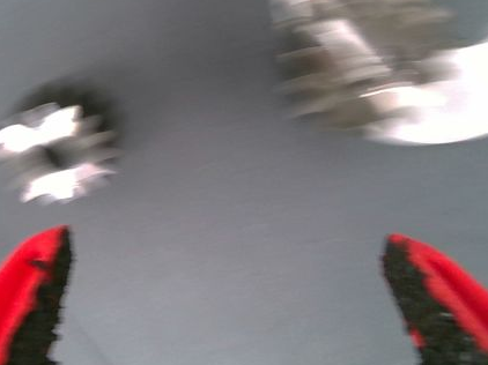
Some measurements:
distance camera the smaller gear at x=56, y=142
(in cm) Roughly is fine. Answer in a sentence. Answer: The distance between the lens and the smaller gear at x=56, y=142 is 17 cm.
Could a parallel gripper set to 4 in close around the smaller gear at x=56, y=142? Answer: Yes
